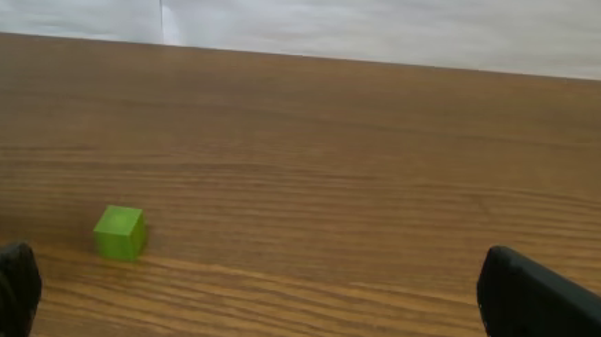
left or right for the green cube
left
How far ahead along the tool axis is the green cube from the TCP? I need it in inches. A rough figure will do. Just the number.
6
